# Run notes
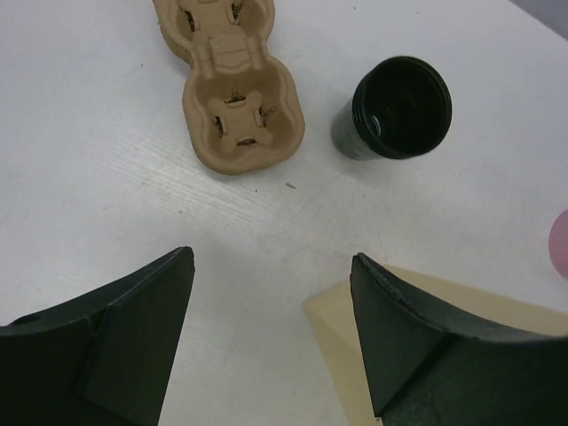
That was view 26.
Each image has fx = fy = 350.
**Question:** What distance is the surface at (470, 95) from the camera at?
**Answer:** 44.5 centimetres.

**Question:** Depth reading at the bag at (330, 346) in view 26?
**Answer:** 40.8 centimetres.

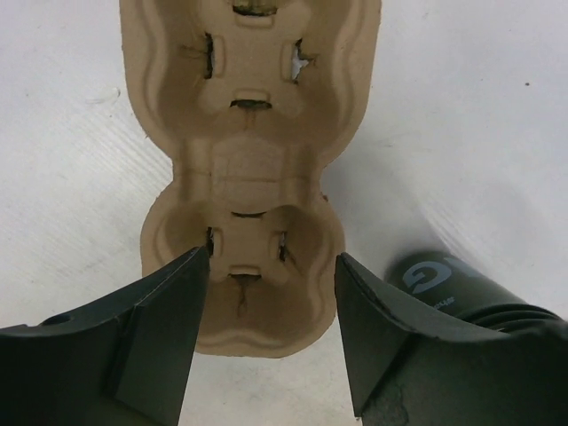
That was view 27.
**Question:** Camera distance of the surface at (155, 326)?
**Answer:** 9.1 centimetres.

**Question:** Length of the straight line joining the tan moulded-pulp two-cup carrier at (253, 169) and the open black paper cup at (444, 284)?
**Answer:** 12.8 centimetres.

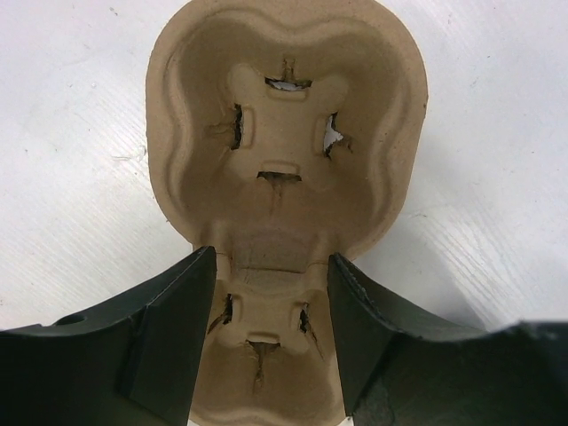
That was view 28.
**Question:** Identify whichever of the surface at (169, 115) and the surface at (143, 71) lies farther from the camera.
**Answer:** The surface at (143, 71).

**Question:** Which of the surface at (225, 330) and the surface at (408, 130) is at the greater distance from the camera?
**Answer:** The surface at (225, 330).

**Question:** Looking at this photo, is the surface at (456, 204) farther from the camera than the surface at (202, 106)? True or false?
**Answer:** True.

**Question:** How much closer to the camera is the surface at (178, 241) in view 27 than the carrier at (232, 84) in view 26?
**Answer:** 14.8 centimetres.

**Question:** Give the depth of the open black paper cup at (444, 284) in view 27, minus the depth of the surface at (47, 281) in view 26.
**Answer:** -14.3 centimetres.

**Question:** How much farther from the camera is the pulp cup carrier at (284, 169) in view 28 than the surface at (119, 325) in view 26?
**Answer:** 9.5 centimetres.

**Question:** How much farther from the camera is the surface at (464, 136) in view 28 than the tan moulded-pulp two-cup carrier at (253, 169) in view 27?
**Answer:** 2.9 centimetres.

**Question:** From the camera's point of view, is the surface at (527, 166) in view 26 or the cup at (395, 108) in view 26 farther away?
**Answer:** The surface at (527, 166) in view 26.

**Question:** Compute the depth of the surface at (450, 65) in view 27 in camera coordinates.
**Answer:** 21.4 centimetres.

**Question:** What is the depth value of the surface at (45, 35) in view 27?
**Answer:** 20.0 centimetres.

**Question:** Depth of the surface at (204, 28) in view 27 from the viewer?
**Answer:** 17.7 centimetres.

